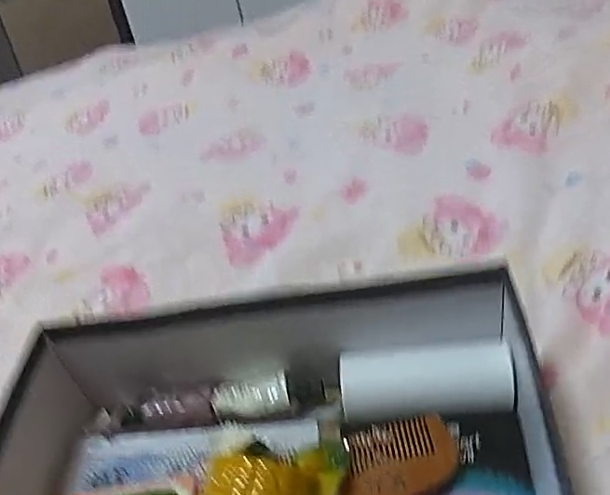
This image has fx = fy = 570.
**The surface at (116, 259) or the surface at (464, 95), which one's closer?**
the surface at (116, 259)

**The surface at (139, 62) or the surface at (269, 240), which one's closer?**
the surface at (269, 240)

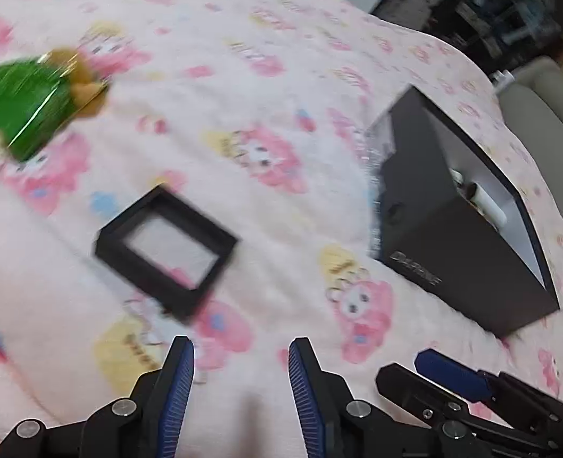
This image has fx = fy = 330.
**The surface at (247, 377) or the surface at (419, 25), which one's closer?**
the surface at (247, 377)

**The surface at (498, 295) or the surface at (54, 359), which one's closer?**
the surface at (54, 359)

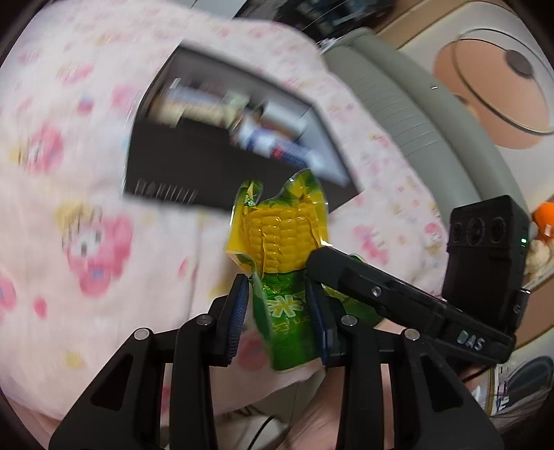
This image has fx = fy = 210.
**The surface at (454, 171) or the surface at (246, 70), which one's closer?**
the surface at (246, 70)

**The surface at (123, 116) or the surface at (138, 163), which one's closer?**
the surface at (138, 163)

